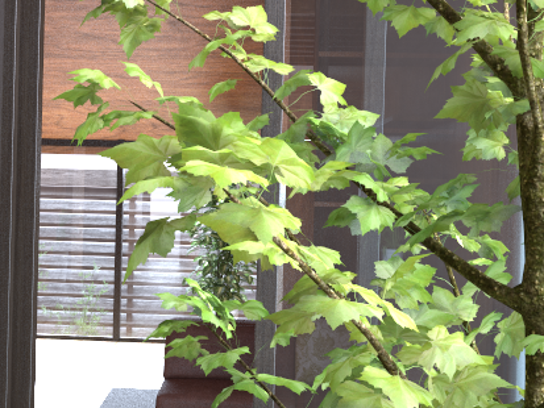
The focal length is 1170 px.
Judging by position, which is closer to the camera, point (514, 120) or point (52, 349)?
point (514, 120)

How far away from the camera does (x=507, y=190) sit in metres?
1.68

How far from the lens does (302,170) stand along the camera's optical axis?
3.35 feet

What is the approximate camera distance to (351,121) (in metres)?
1.85

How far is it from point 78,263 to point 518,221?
665 centimetres

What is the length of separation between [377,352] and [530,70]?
17.7 inches

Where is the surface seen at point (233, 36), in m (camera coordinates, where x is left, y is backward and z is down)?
(0.06, -1.88, -0.27)

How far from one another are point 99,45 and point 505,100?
6.42 meters

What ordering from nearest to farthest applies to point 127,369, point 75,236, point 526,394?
1. point 526,394
2. point 127,369
3. point 75,236

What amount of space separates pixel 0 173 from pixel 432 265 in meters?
0.98

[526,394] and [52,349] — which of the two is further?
[52,349]

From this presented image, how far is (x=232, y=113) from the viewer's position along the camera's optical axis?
105 cm

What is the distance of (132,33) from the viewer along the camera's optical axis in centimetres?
210

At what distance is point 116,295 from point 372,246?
6476mm

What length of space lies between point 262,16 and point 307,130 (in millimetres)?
273

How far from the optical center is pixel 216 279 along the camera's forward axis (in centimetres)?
843

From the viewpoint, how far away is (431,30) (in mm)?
1763

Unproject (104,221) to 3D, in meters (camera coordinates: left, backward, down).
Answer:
(1.29, -8.95, 0.14)

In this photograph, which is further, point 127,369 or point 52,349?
point 52,349

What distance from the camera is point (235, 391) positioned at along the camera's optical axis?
520 centimetres

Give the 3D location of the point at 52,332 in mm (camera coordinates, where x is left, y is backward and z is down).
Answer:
(1707, -8956, 999)

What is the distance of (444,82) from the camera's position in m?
2.63

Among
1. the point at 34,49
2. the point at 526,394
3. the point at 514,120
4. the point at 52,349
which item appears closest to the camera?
the point at 526,394
